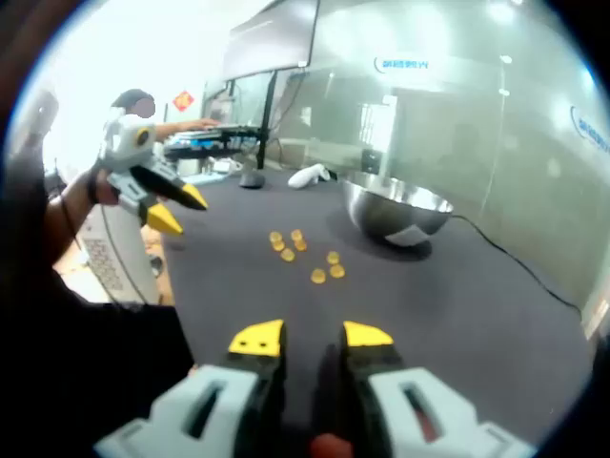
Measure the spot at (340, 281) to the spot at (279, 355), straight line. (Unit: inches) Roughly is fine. About 6 inches
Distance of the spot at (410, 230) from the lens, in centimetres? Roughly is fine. About 24 centimetres
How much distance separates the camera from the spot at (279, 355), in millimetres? About 72 millimetres
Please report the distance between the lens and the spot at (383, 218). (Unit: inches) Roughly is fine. About 10 inches
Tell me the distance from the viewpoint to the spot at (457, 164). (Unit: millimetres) About 511 millimetres
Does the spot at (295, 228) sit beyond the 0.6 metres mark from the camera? No
